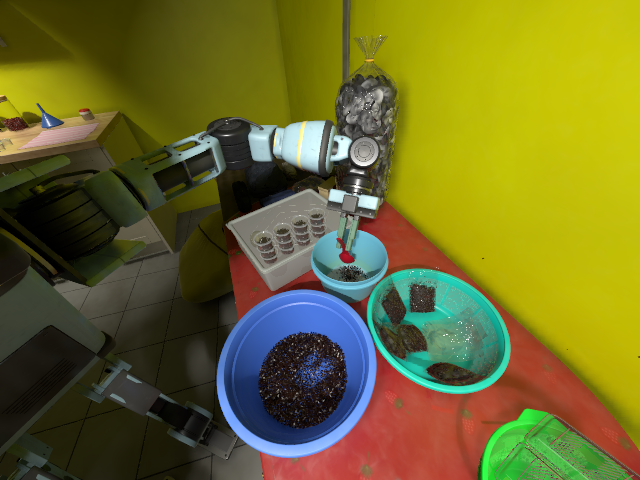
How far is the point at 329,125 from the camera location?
516 millimetres

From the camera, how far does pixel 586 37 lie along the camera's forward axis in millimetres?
393

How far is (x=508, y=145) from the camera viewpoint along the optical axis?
1.805ft

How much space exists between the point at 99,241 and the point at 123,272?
1.85 m

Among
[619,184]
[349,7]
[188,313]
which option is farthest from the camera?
[188,313]

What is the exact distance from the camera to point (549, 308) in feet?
1.87

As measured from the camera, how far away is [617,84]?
37.7 cm

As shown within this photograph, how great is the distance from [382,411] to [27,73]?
2.54 metres

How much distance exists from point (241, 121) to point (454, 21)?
55.2 cm

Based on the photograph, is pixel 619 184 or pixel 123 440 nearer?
pixel 619 184

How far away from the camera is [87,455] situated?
106.4 cm

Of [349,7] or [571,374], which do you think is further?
[349,7]

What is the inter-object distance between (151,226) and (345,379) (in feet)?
5.87

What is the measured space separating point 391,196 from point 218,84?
167.8 centimetres

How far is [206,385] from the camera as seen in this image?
124.0 cm

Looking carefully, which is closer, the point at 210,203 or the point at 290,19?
the point at 290,19

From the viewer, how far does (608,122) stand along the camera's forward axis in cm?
39.8

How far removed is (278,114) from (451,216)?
1891mm

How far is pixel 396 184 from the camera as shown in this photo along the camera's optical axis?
0.99m

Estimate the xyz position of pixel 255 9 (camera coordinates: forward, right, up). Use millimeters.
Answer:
(1695, -441, 1576)

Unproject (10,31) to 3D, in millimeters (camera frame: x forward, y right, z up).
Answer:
(1385, -1729, 1165)

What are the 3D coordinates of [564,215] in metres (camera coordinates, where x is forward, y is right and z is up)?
(0.490, 0.483, 0.048)

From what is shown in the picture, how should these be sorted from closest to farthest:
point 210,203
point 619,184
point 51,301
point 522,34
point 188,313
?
point 51,301 → point 619,184 → point 522,34 → point 188,313 → point 210,203
